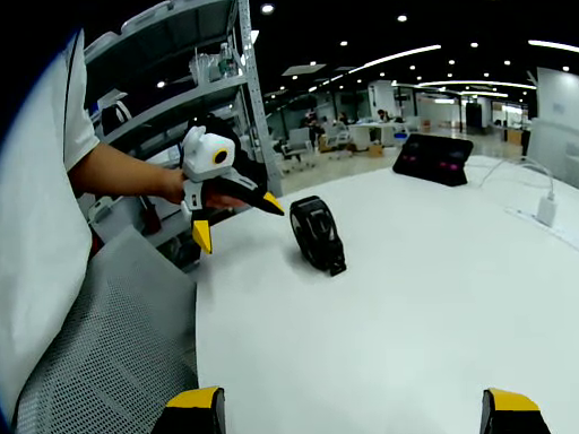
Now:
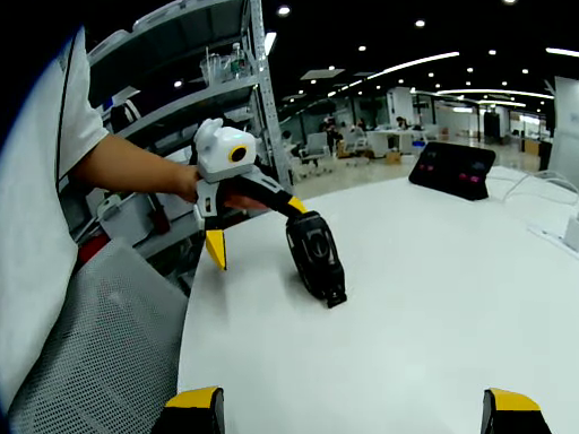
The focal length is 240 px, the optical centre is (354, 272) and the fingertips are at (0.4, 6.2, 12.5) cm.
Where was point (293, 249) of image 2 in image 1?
[297, 228]
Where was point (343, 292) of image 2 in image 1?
[343, 262]
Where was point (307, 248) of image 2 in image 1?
[311, 225]
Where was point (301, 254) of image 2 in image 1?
[306, 231]
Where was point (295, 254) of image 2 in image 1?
[299, 232]
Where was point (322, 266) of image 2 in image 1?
[324, 241]
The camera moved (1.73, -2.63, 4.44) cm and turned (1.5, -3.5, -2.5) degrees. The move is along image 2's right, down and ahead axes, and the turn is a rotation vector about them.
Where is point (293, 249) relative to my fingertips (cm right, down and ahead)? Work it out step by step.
Match in image 1: (297, 228)
Lens distortion: small
Without the rotation = (297, 228) rotated by (-1.5, 3.5, 2.5) degrees = (314, 233)
Parallax in x = 314 - 293 = 21 px
Pixels from centre = 314 - 354 = -40 px
Depth = (focal length × move right - pixels from centre × move ahead) / parallax = (240 × 1.73 - (-40) × 4.44) / 21 = (415.2 - (-177.6)) / 21 = 592.8 / 21 = 28.2 cm
Right of the camera ≈ -7.3 cm
Down from the camera ≈ -2.8 cm
From the fingertips = (right, down, depth) - fingertips = (-7.3, -2.8, 28.2) - (0.4, 6.2, 12.5) = (-7.7, -9.0, 15.7) cm
Between the fingers? no
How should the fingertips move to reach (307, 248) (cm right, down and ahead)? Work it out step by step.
Match in image 1: (311, 225)
Lens distortion: small
Without the rotation = (311, 225) rotated by (-1.5, 3.5, 2.5) degrees = (328, 230)
Parallax in x = 328 - 307 = 21 px
Pixels from centre = 328 - 354 = -26 px
Depth = (focal length × move right - pixels from centre × move ahead) / parallax = (240 × 1.73 - (-26) × 4.44) / 21 = (415.2 - (-115.44)) / 21 = 530.64 / 21 = 25.3 cm
Right of the camera = (x - centre x) × depth / focal length = (307 - 354) × 25.3 / 240 = -5.0 cm
Down from the camera = (y - centre y) × depth / focal length = (248 - 272) × 25.3 / 240 = -2.5 cm
From the fingertips = (right, down, depth) - fingertips = (-5.0, -2.5, 25.3) - (0.4, 6.2, 12.5) = (-5.4, -8.7, 12.8) cm
Between the fingers? no
